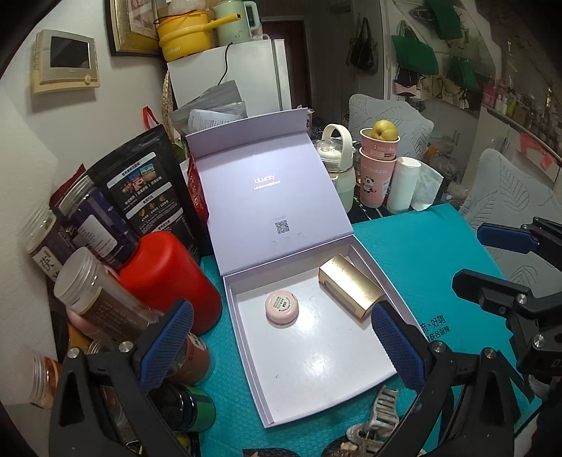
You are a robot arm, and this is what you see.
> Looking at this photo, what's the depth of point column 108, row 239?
Looks like 0.197 m.
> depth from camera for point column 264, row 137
Close to 0.377 m.
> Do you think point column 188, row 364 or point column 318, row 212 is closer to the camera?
point column 188, row 364
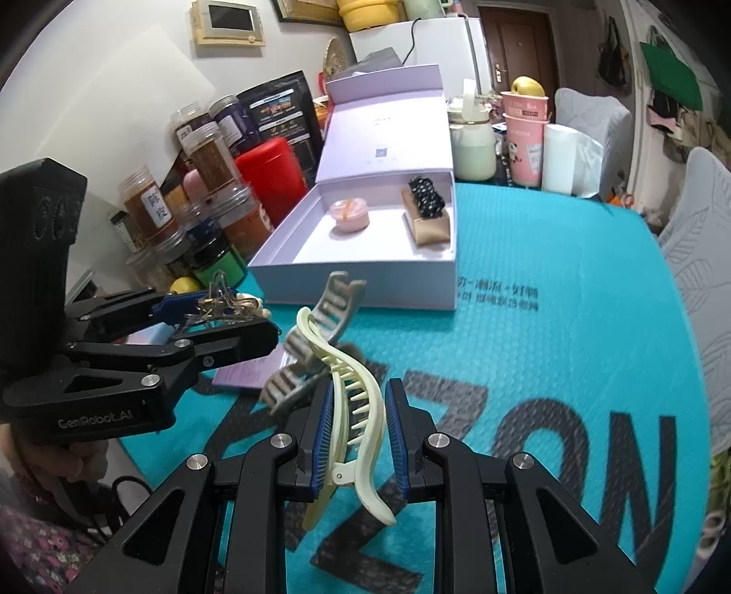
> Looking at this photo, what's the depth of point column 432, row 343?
Looks like 0.242 m.
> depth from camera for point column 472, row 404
Close to 0.195 m.
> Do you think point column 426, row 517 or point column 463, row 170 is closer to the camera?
point column 426, row 517
